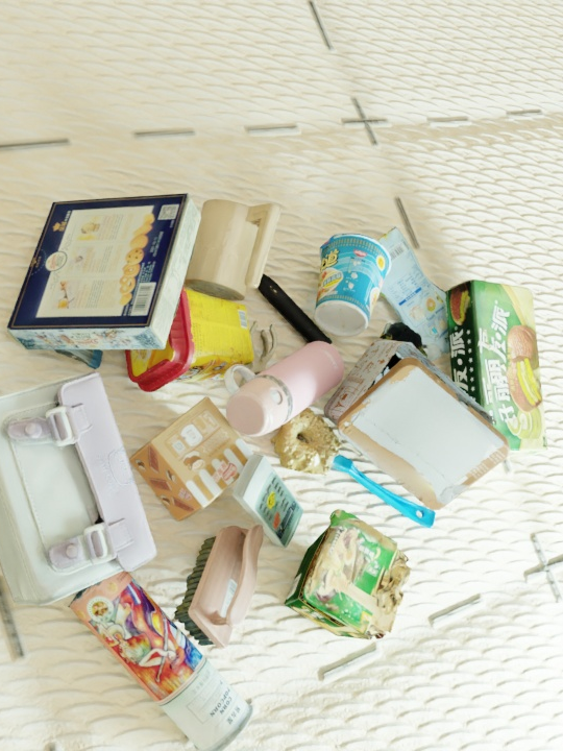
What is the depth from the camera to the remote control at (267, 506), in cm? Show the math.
Edge pixels: (242, 469), (296, 531)
True span across the view ≈ 9.3 cm
Apparent span = √((296 - 242)² + (531 - 469)²) = 82 px
Focal length ≈ 960 px
Depth = focal length × true span / apparent span = 960 × 9.3 / 82 = 108.9 cm
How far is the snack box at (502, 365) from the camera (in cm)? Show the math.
Edge pixels: (494, 282), (511, 449)
True span across the view ≈ 23.3 cm
Apparent span = √((511 - 494)² + (449 - 282)²) = 168 px
Depth = focal length × true span / apparent span = 960 × 23.3 / 168 = 133.1 cm
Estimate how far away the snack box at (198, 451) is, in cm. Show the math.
Edge pixels: (154, 494), (234, 431)
True span across the view ≈ 11.5 cm
Apparent span = √((234 - 154)² + (494 - 431)²) = 102 px
Depth = focal length × true span / apparent span = 960 × 11.5 / 102 = 108.2 cm
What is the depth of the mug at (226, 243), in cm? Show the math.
Edge pixels: (242, 203), (219, 298)
True span across the view ≈ 11.9 cm
Apparent span = √((242 - 219)² + (298 - 203)²) = 98 px
Depth = focal length × true span / apparent span = 960 × 11.9 / 98 = 116.6 cm
